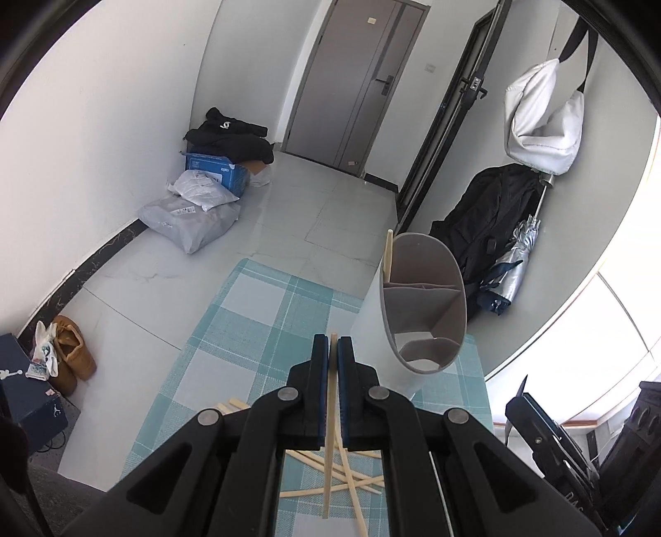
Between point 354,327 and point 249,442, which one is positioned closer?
point 249,442

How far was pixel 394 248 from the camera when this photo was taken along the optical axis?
0.773 feet

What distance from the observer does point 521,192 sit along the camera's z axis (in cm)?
40.5

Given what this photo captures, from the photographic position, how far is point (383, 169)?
2.32 metres

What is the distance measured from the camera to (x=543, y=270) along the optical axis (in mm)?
387

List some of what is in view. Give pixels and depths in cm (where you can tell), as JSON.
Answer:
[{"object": "counter", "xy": [265, 326], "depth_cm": 32.3}, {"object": "single chopstick", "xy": [329, 434]}]

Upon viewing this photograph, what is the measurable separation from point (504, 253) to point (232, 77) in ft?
5.25

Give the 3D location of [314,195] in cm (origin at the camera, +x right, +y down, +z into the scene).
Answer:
(-10.7, -61.9, 174.3)

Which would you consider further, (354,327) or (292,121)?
(292,121)

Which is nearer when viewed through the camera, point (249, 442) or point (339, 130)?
point (249, 442)

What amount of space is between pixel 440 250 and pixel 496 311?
1.099 ft

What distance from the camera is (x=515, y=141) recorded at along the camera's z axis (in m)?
0.34

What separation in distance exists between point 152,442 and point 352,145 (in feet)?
8.45

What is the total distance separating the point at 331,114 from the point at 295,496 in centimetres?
261.1

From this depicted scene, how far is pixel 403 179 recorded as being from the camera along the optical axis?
7.614ft

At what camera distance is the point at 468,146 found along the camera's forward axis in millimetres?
881

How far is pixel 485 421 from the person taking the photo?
0.967ft

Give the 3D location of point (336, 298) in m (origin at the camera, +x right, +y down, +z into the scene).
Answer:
(0.010, 0.027, 0.408)
